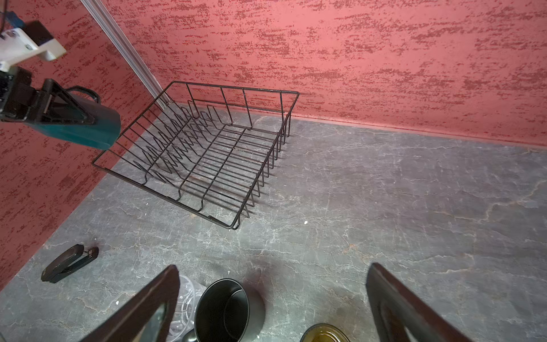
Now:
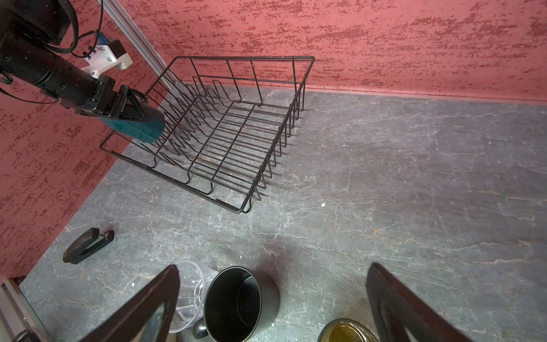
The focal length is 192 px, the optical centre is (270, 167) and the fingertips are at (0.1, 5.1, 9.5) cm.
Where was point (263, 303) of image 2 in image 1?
[250, 314]
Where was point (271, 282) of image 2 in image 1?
[257, 295]
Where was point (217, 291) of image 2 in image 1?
[207, 304]
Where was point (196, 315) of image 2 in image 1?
[184, 329]
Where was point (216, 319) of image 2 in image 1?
[206, 331]
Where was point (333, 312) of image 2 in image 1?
[313, 322]
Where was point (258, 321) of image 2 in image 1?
[245, 333]
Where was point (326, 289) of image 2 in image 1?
[308, 301]
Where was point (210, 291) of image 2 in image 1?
[200, 303]
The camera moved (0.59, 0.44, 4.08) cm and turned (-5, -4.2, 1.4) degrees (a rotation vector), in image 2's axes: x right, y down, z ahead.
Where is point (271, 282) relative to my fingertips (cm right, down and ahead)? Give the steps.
In image 1: (257, 295)
Lens distortion: small, but non-square pixels can throw off triangulation
Depth by eye ≈ 31.0 cm
Right of the camera ≈ 0.2 cm
Down from the camera ≈ 17.3 cm
Offset = (right, down, depth) − fingertips = (0.2, 17.3, 31.0) − (0.1, 5.1, 9.5) = (0.1, 12.2, 21.5) cm
Between the fingers? no
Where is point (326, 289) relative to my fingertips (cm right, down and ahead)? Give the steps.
In image 1: (308, 301)
Lens distortion: small, but non-square pixels can throw off triangulation
Depth by eye ≈ 30.5 cm
Right of the camera ≈ 9.0 cm
Down from the camera ≈ 18.2 cm
Offset = (right, down, depth) − fingertips = (9.0, 18.2, 30.5) − (0.1, 5.1, 9.5) = (8.9, 13.1, 21.0) cm
Between the fingers? no
